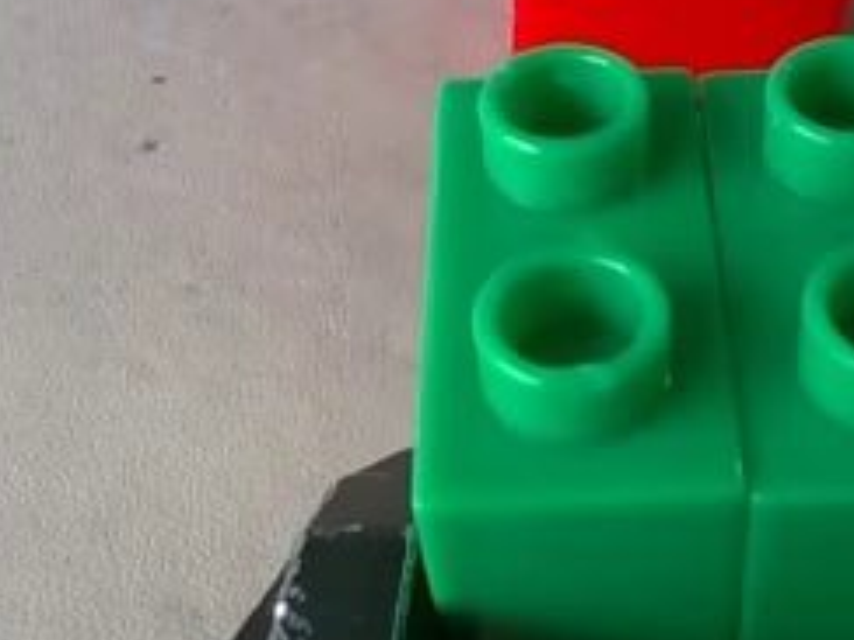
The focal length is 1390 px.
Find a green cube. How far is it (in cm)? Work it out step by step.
Pixel: (579, 477)
Opposite edges: (420, 380), (731, 360)
Span in pixels = √((731 - 420)² + (380 - 360)²) = 312 px
Physical span ≈ 1.6 cm
Depth = focal length × physical span / span in pixels = 1390 × 1.6 / 312 = 7.1 cm
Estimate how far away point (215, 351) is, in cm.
12.2
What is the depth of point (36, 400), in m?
0.118
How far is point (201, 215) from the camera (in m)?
0.133
